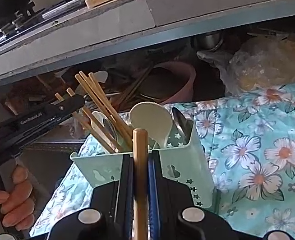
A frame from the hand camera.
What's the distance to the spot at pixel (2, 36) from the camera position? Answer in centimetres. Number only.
87
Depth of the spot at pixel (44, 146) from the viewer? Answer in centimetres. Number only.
108
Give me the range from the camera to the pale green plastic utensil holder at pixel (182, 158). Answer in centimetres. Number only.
33
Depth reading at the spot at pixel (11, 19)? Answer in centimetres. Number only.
93
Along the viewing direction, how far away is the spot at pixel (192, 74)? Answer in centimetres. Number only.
82
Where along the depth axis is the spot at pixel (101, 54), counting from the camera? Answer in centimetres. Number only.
58
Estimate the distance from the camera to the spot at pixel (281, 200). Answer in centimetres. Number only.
34
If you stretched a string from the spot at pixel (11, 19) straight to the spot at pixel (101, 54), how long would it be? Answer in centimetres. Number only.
60
